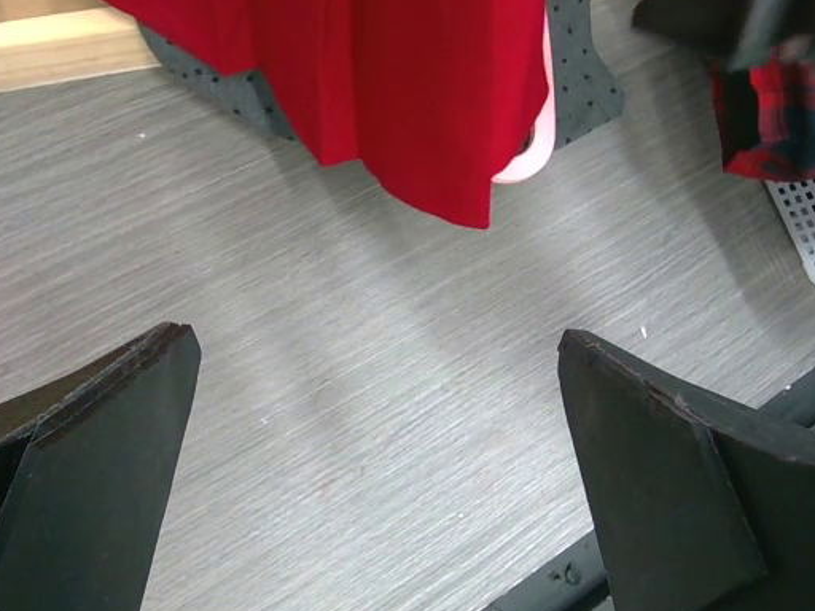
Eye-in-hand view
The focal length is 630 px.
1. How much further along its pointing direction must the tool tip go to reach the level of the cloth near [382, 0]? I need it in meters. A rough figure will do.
~0.18 meters
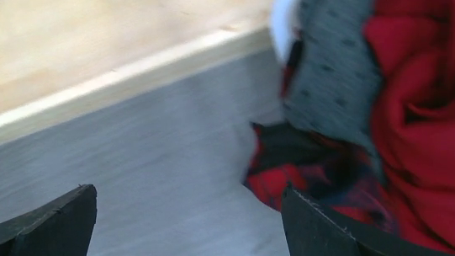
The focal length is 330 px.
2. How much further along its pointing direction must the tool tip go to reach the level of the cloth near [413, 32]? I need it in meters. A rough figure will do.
~0.10 meters
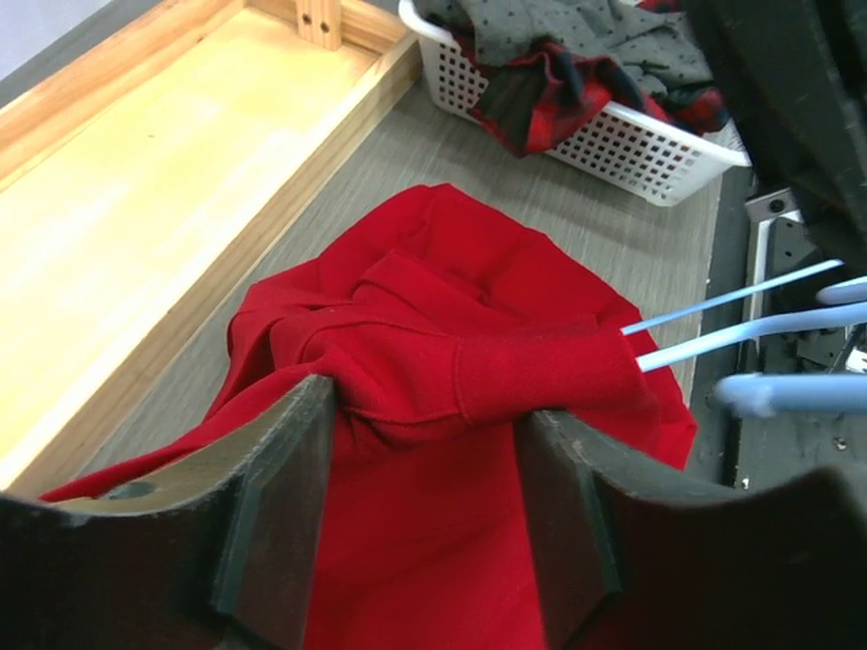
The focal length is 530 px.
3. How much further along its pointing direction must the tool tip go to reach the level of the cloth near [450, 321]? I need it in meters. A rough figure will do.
~0.17 meters
